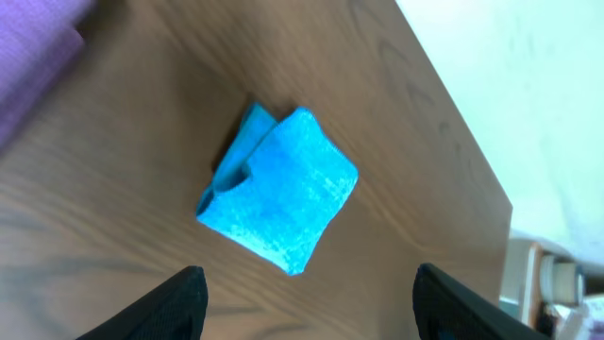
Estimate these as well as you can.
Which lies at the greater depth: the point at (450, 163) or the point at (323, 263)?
the point at (450, 163)
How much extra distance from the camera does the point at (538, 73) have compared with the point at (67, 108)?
Approximately 13.7 inches.
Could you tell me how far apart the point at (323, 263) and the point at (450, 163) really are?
Straight line: 16.2 inches.
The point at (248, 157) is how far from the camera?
It's 11.3 inches away.
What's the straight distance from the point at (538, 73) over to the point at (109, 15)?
It's about 27.0 inches.
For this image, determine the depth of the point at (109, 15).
9.5 inches from the camera.
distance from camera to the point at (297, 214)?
Looks like 12.2 inches.
